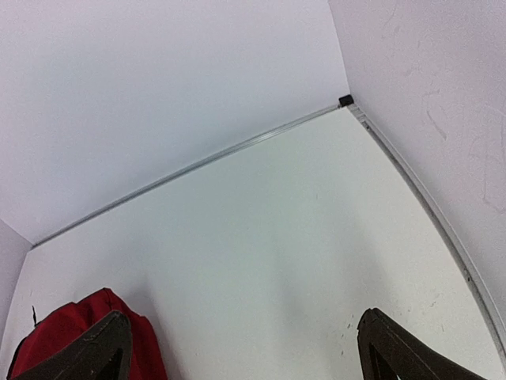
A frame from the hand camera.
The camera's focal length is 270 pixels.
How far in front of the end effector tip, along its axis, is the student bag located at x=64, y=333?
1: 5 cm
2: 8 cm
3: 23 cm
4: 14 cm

2

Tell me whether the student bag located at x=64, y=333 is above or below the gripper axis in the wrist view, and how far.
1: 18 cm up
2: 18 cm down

2

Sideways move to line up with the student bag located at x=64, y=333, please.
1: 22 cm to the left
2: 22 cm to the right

1

